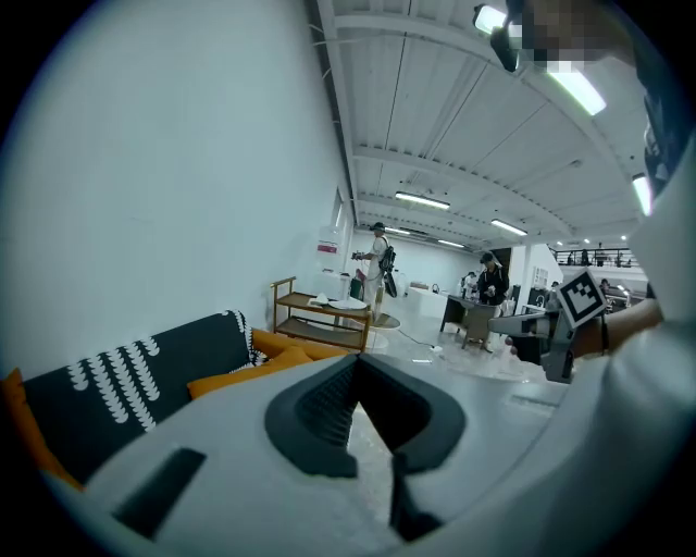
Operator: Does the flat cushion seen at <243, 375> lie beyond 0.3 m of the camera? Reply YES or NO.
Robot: YES.
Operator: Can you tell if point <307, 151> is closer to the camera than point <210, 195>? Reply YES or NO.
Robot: NO.
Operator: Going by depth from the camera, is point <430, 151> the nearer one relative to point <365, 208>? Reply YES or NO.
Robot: YES.
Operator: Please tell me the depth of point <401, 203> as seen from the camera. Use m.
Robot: Looks like 3.75 m.
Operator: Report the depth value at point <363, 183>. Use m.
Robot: The depth is 3.30 m.
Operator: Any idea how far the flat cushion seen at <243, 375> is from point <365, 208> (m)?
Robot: I'd say 4.46 m.
